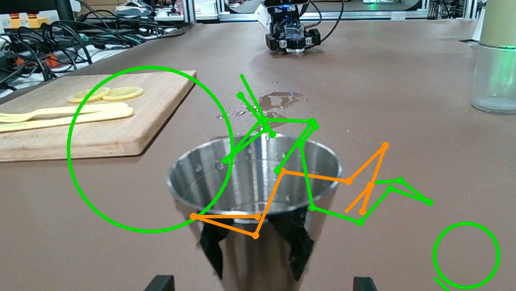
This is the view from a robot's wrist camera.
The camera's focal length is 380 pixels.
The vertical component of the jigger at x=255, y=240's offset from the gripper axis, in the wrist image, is 4.4 cm up.
